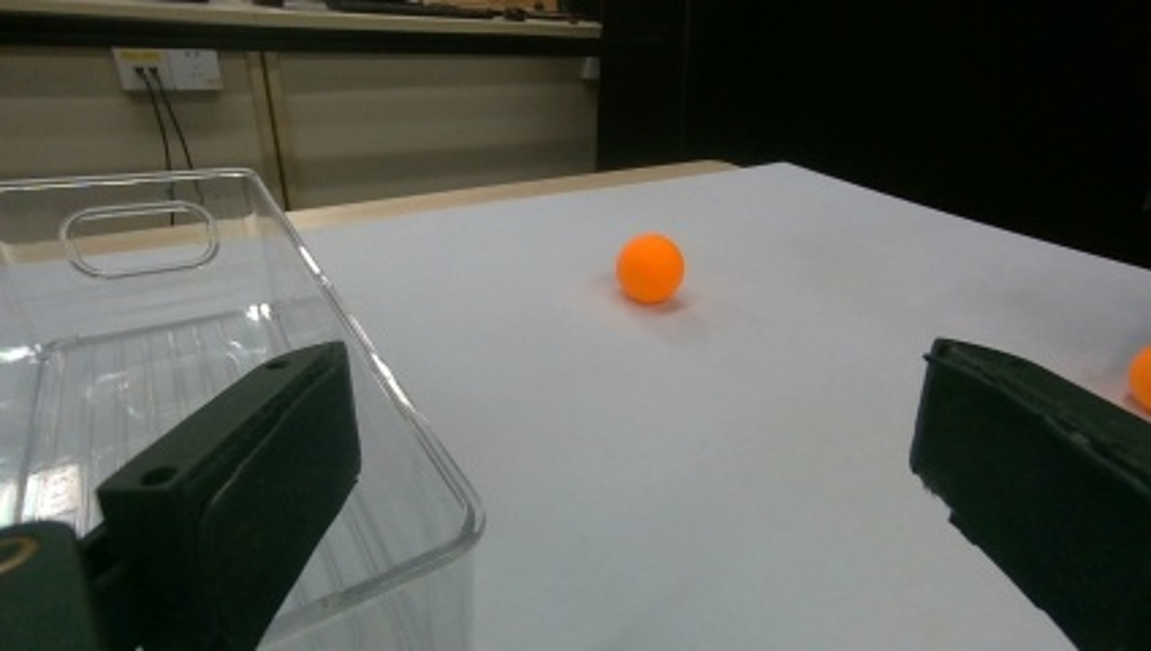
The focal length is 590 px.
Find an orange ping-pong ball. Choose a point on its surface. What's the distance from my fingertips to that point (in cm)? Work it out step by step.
Where the fingertips would meet: pixel (626, 364), depth: about 11.4 cm
Orange ping-pong ball: pixel (650, 264), depth: about 33.3 cm
Forward = object depth - fingertip depth = 33.3 - 11.4 = 21.9 cm
Right of the fingertips: about 3.2 cm
Down from the fingertips: about -4.2 cm
Distance = sqrt(forward^2 + right^2 + down^2) = sqrt(21.9^2 + 3.2^2 + (-4.2)^2) = 22.5 cm
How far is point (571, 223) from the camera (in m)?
0.46
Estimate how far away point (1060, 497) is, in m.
0.06
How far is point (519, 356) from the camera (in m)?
0.29
